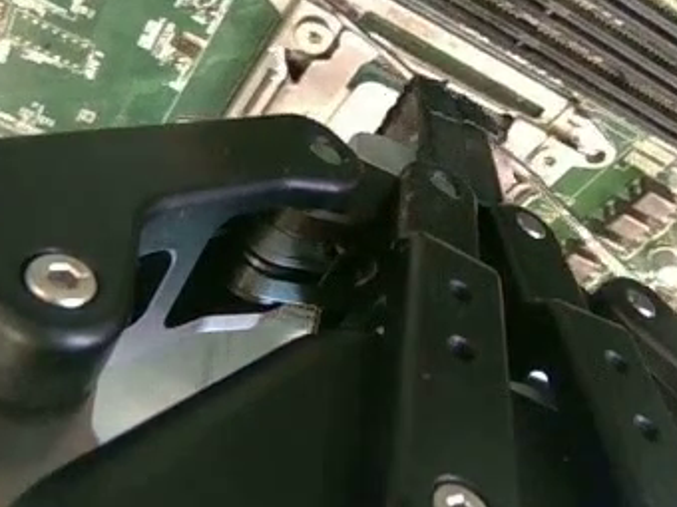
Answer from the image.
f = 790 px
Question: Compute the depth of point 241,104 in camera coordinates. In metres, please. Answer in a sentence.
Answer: Point 241,104 lies at roughly 0.198 metres from the camera.

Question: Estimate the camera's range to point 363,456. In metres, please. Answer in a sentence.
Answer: The z-distance from the camera to point 363,456 is 0.073 metres.

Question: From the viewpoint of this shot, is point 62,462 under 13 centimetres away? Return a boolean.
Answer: true

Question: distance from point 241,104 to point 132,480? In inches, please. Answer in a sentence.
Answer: distance from point 241,104 to point 132,480 is roughly 5.8 inches

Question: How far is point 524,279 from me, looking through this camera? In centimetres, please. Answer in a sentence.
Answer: Point 524,279 appears at a camera distance of 10.7 centimetres.

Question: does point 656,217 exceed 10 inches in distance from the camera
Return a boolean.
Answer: false

